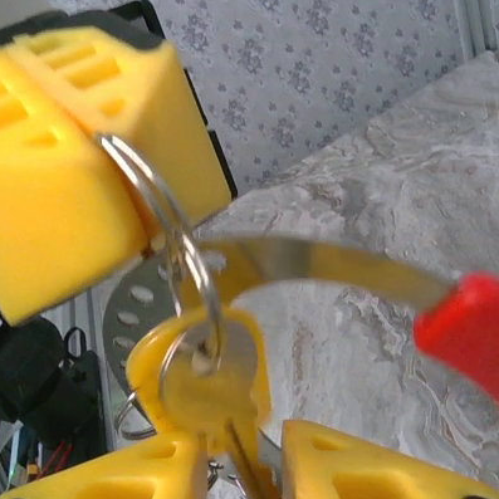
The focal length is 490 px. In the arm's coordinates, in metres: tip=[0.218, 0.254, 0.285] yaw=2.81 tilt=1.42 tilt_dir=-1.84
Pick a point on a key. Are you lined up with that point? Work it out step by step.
Key: at (238, 390)
Where the gripper would land if it went straight down: (244, 446)
Gap right in the image ≈ 0.003 m
Gap up in the image ≈ 0.002 m
Image right, in the arm's axes = (cos(yaw), sin(yaw)) = (cos(2.81), sin(2.81)) = (-0.946, 0.326)
Image up, in the arm's axes = (-sin(yaw), cos(yaw)) = (-0.326, -0.946)
Move = gap right × image right + gap up × image up = 0.003 × (-0.946, 0.326) + 0.002 × (-0.326, -0.946) = (-0.003, -0.001) m
Target = tip + move = (0.218, 0.254) + (-0.003, -0.001) = (0.215, 0.253) m
Length of the move = √((-0.003)² + (-0.001)²) = 0.003 m
Lined up (within 0.02 m)? 0.003 < 0.02, so yes
